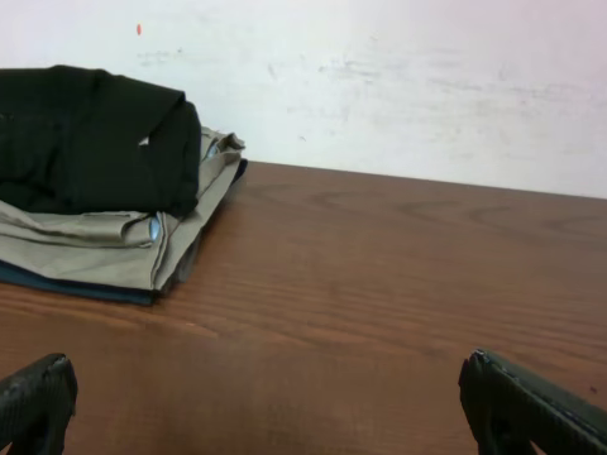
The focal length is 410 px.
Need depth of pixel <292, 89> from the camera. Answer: 0.550 meters
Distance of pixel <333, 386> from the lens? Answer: 0.294 meters
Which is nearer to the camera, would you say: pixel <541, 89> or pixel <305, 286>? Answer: pixel <305, 286>
